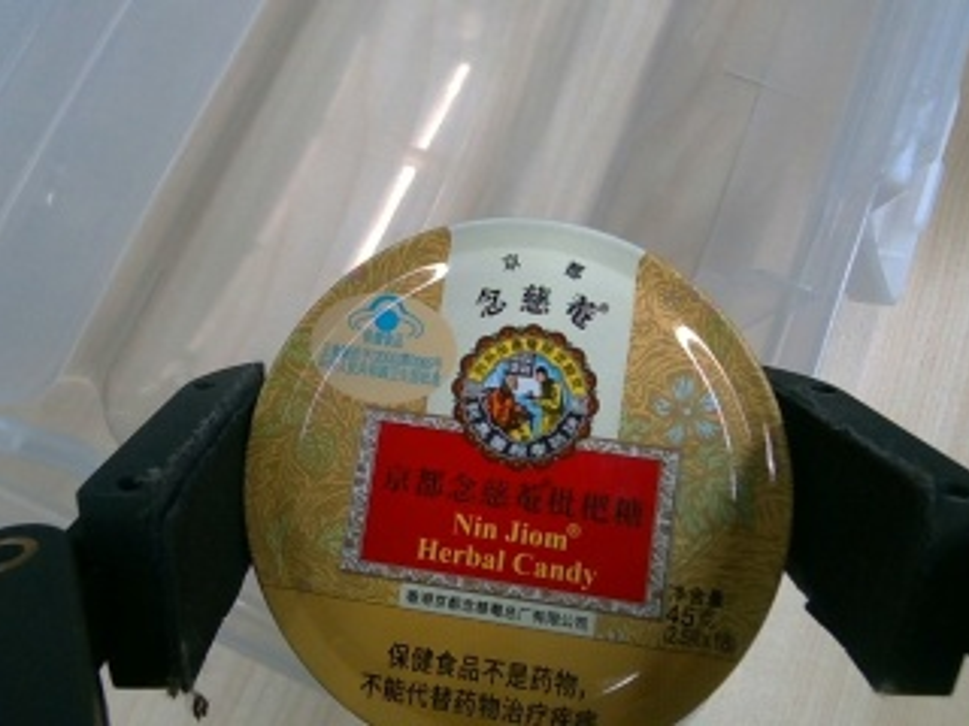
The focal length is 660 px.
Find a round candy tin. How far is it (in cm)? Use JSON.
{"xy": [519, 494], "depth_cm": 7.7}
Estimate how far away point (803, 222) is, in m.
0.23
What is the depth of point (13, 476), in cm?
22.4
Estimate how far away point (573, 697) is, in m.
0.08
